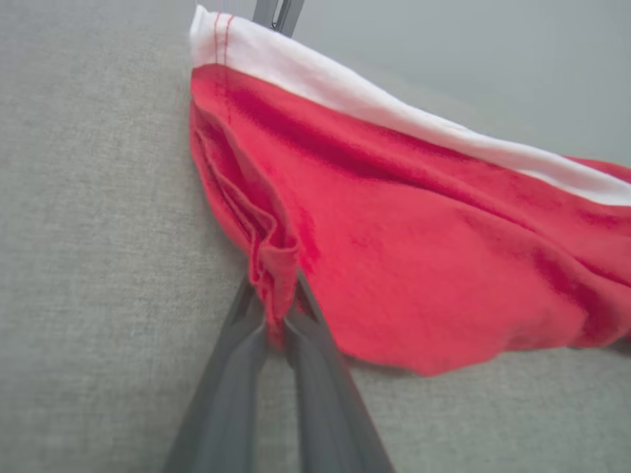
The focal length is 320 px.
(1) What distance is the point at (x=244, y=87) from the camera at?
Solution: The camera is 15.8 centimetres from the point at (x=244, y=87).
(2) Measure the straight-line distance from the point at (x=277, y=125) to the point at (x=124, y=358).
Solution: ~12.4 centimetres
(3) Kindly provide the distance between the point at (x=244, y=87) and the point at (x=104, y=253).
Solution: Estimated: 10.4 centimetres.
